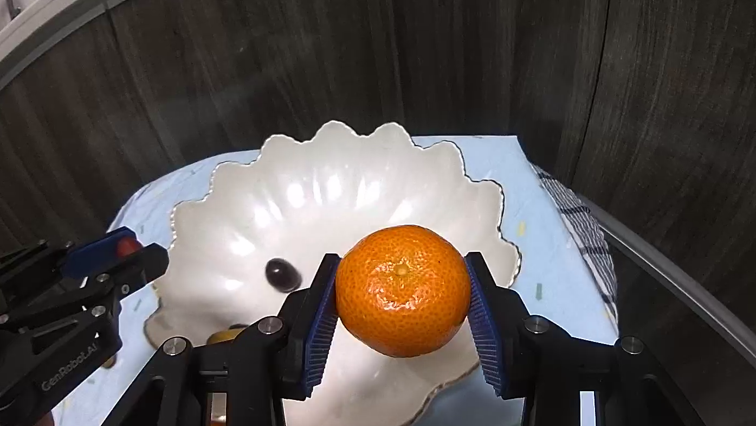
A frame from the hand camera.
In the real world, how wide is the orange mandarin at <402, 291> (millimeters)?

41

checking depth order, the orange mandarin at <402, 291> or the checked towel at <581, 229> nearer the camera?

orange mandarin

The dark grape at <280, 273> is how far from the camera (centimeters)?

24.5

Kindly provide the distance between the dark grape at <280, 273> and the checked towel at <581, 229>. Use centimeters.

27.1

